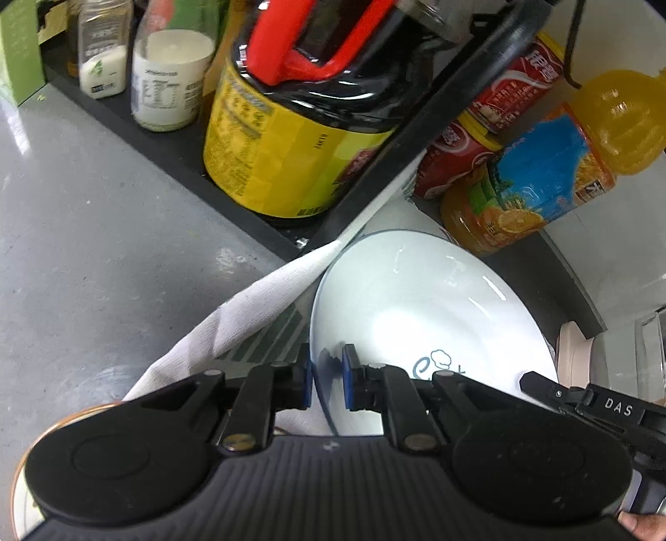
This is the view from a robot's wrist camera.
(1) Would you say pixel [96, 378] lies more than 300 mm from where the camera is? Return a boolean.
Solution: false
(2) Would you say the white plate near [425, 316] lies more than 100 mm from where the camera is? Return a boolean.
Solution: true
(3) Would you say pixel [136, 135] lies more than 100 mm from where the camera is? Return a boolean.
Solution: true
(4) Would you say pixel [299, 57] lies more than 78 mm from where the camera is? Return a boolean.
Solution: true
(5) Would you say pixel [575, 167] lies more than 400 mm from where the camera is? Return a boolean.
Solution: false
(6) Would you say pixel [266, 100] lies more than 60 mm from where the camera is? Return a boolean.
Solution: true
